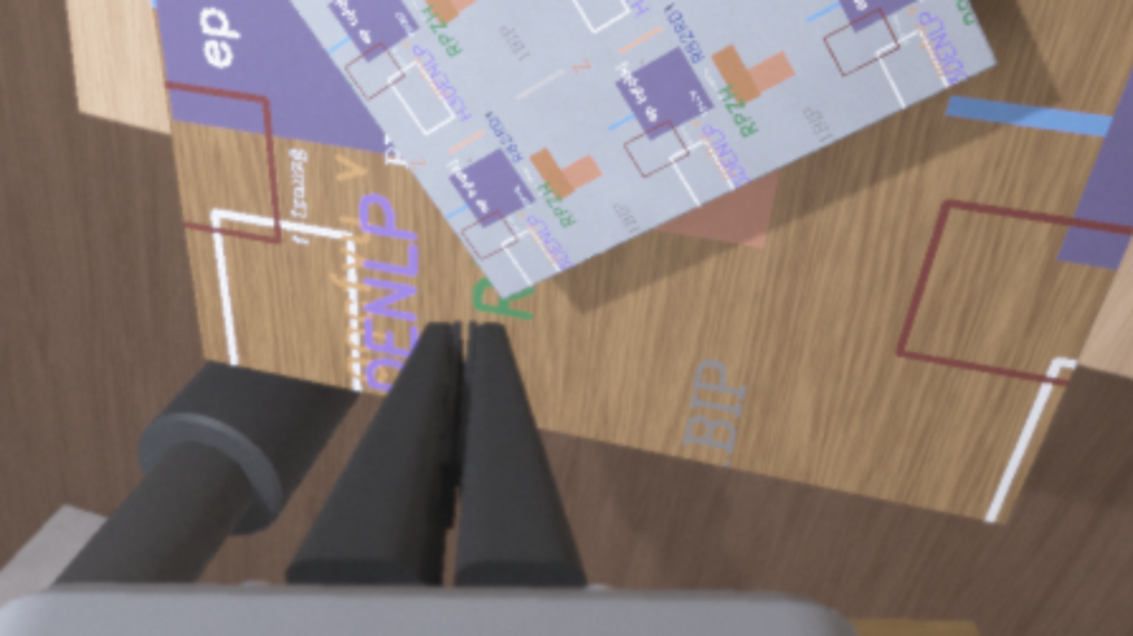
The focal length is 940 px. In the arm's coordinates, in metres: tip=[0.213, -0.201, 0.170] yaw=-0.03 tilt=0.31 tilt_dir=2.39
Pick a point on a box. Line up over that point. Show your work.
Box: pixel (619, 57)
Spot straight below the gripper: (651, 14)
Offset right in the image ≈ -0.010 m
Offset up in the image ≈ -0.015 m
Image right, in the arm's axes = (cos(yaw), sin(yaw)) = (cos(-0.03), sin(-0.03)) = (1.000, -0.030)
Image up, in the arm's axes = (-sin(yaw), cos(yaw)) = (0.030, 1.000)
Move = offset right · image right + offset up · image up = -0.010 · (1.000, -0.030) + (-0.015) · (0.030, 1.000) = (-0.010, -0.015) m
Goal = tip + move = (0.213, -0.201) + (-0.010, -0.015) = (0.203, -0.216) m
Distance to move = √((-0.010)² + (-0.015)²) = 0.018 m
Lined up before moving (within 0.02 m)? 0.018 < 0.02, so yes
